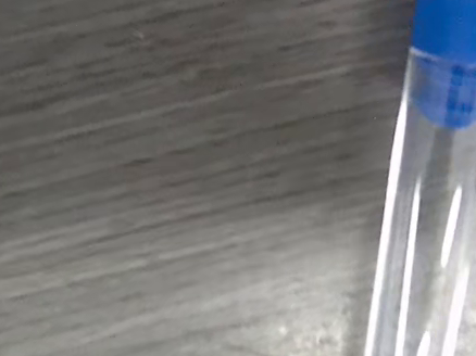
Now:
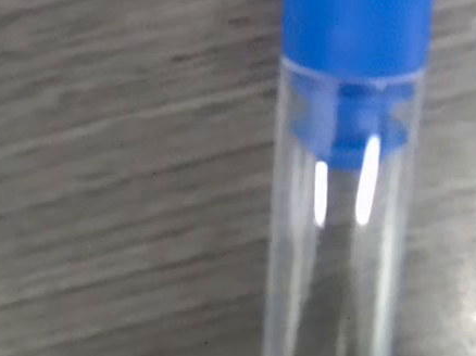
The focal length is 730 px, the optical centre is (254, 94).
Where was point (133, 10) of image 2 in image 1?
[255, 13]
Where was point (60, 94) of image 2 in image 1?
[199, 71]
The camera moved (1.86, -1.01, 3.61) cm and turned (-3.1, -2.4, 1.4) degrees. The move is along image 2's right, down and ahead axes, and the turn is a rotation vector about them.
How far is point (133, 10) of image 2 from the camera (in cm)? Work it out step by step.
Same point in image 1: (255, 13)
Lens distortion: small, but non-square pixels can throw off triangulation
Depth ≈ 8.3 cm
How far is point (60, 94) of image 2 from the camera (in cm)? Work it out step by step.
Same point in image 1: (199, 71)
Lens distortion: small
With the camera's turn undone = (199, 71) rotated by (3.1, 2.4, -1.4) degrees = (229, 32)
Parallax in x = 229 - 60 = 169 px
Pixels from centre = 229 - 254 = -25 px
Depth = (focal length · move right - pixels from centre · move ahead) / parallax = (730 · 1.86 - (-25) · 3.61) / 169 = (1357.8 - (-90.25)) / 169 = 1448.05 / 169 = 8.6 cm
